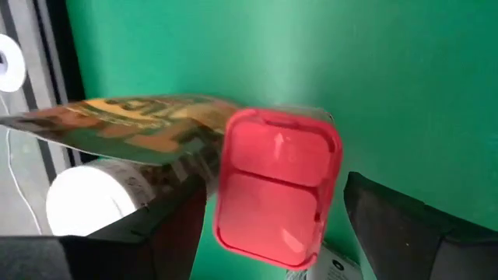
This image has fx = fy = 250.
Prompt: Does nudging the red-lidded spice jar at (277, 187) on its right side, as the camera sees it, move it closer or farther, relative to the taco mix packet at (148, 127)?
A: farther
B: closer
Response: B

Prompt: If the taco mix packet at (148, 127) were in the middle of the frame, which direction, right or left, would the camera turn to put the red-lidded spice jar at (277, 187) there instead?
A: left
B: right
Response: B

